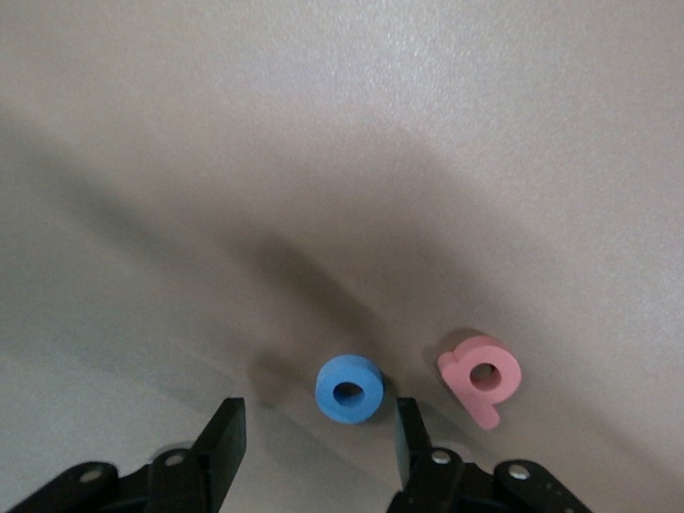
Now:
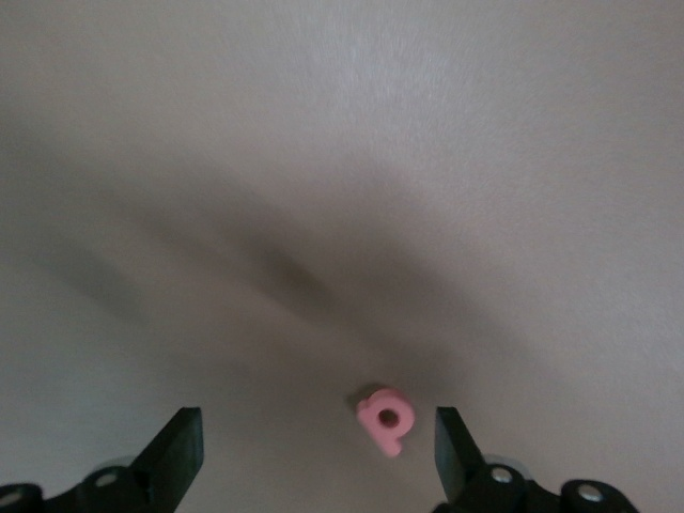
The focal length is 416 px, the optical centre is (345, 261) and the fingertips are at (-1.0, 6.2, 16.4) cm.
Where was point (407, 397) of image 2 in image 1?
[508, 347]
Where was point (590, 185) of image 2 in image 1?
out of view
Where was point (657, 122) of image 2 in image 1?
out of view
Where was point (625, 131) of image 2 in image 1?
out of view
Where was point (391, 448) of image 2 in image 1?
[490, 418]
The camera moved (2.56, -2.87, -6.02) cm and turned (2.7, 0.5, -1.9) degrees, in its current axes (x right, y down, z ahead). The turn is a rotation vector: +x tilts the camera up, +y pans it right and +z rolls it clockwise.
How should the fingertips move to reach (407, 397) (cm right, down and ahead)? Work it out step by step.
Match in image 1: (508, 347)
Lens distortion: small
Corrected for the turn = (508, 347) rotated by (-2.7, -0.5, 1.9) degrees = (502, 373)
Parallax in x = 502 - 407 = 95 px
Pixels from centre = 502 - 345 = 157 px
Depth = (focal length · move right - pixels from centre · move ahead) / parallax = (416 · 2.56 - 157 · (-6.02)) / 95 = (1064.96 - (-945.14)) / 95 = 2010.1 / 95 = 21.2 cm
Right of the camera = (x - centre x) · depth / focal length = (407 - 345) · 21.2 / 416 = 3.2 cm
Down from the camera = (y - centre y) · depth / focal length = (397 - 261) · 21.2 / 416 = 6.9 cm
Offset = (right, down, depth) - fingertips = (3.2, 6.9, 21.2) - (-1.0, 6.2, 16.4) = (4.2, 0.7, 4.8) cm
Between the fingers? no
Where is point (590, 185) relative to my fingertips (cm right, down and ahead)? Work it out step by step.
Match in image 1: out of view, so can't triangulate
Depth by eye ≈ 18.1 cm
Right of the camera = (x - centre x) · depth / focal length = (590 - 345) · 18.1 / 416 = 10.7 cm
Down from the camera = (y - centre y) · depth / focal length = (185 - 261) · 18.1 / 416 = -3.3 cm
Offset = (right, down, depth) - fingertips = (10.7, -3.3, 18.1) - (-1.0, 6.2, 16.4) = (11.7, -9.5, 1.7) cm
Between the fingers? no
